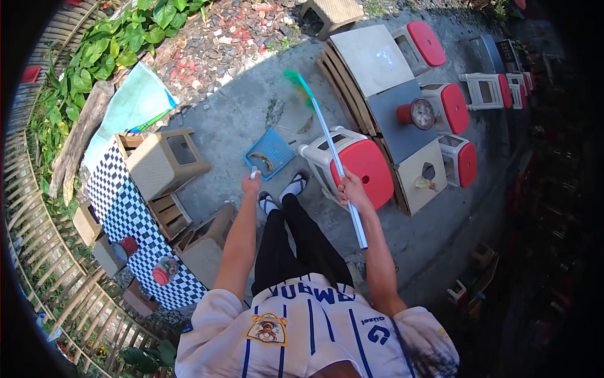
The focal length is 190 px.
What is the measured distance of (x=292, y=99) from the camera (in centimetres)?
114.2

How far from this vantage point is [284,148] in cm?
127.3

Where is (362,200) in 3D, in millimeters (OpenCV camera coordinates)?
(163, 47, 493)

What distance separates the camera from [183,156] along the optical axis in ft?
3.94

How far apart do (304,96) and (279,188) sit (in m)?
0.63

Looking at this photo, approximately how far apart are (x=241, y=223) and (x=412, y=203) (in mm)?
1125

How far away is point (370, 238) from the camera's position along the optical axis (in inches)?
18.34

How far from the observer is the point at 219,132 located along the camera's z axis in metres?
1.23

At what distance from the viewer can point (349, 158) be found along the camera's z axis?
0.80m

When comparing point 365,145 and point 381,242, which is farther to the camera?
point 365,145

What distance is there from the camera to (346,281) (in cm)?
55.9

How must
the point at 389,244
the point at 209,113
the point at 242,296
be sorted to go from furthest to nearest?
the point at 389,244 → the point at 209,113 → the point at 242,296

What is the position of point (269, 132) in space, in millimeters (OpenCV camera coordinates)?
(-210, -336, 1246)

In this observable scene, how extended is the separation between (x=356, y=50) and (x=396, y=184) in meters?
0.83

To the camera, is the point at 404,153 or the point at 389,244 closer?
the point at 404,153

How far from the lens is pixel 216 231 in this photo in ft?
3.08

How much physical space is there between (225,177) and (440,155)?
4.973ft

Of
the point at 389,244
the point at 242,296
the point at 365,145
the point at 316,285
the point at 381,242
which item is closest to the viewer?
the point at 242,296

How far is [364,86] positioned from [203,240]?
1144 millimetres

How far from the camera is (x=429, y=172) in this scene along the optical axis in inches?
43.58

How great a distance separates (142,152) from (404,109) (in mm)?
1438

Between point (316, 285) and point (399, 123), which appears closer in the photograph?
point (316, 285)

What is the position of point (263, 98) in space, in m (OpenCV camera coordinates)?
(-0.254, -0.573, 1.204)
